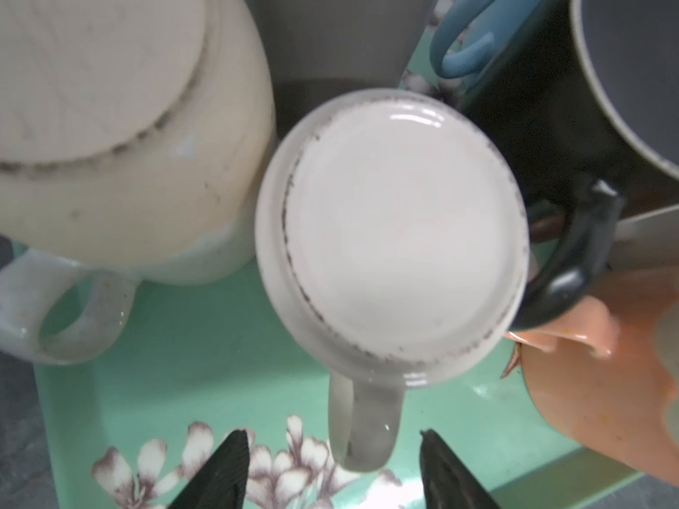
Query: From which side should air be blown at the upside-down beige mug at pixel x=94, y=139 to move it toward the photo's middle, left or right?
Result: left
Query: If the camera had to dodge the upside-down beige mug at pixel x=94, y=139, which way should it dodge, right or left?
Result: right
